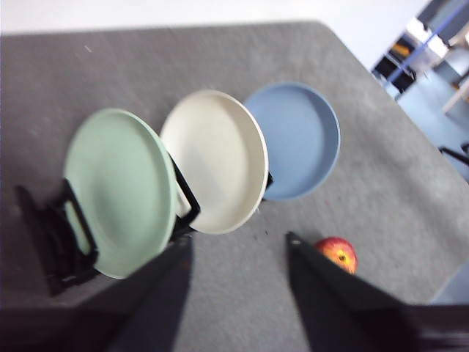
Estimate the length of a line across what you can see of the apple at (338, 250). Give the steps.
Actual span ≈ 6.5 cm
Opposite edges: (322, 239), (357, 263)
Span in pixels = √((357 − 322)² + (263 − 239)²) = 42 px
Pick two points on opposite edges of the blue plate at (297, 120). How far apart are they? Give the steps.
Actual span ≈ 18.5 cm
Opposite edges: (285, 82), (307, 192)
Span in pixels = √((307 − 285)² + (192 − 82)²) = 112 px
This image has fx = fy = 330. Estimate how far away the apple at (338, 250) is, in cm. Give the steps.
Depth = focal length × actual span / span in pixels = 330 × 6.5 / 42 = 51.1 cm
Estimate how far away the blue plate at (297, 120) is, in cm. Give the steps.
Depth = focal length × actual span / span in pixels = 330 × 18.5 / 112 = 54.5 cm
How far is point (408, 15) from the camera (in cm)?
139.8
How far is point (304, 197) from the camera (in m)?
0.649
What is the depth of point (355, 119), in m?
0.853
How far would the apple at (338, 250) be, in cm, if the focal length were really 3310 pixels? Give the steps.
Depth = focal length × actual span / span in pixels = 3310 × 6.5 / 42 = 512.3 cm
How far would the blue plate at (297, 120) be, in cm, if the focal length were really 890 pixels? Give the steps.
Depth = focal length × actual span / span in pixels = 890 × 18.5 / 112 = 147.0 cm
